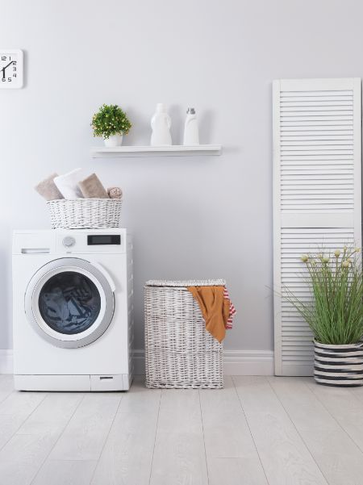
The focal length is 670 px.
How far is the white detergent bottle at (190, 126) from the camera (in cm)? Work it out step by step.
Opposite edges: (190, 106), (190, 146)
Actual span ≈ 21.6 cm
Span in pixels = 146 - 106 = 40 px
Distance from the camera = focal length · actual span / span in pixels = 670 · 21.6 / 40 = 361.8 cm
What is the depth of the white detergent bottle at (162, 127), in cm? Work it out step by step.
Opposite edges: (160, 103), (161, 146)
Actual span ≈ 23.8 cm
Span in pixels = √((161 - 160)² + (146 - 103)²) = 43 px
Distance from the camera = focal length · actual span / span in pixels = 670 · 23.8 / 43 = 370.8 cm
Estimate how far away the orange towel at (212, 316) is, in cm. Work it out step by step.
Opposite edges: (196, 286), (222, 342)
Actual span ≈ 30.8 cm
Span in pixels = √((222 - 196)² + (342 - 286)²) = 62 px
Distance from the camera = focal length · actual span / span in pixels = 670 · 30.8 / 62 = 332.8 cm
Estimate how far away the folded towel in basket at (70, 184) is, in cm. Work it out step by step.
Opposite edges: (74, 169), (74, 199)
Actual span ≈ 15.3 cm
Span in pixels = 199 - 169 = 30 px
Distance from the camera = focal length · actual span / span in pixels = 670 · 15.3 / 30 = 341.7 cm
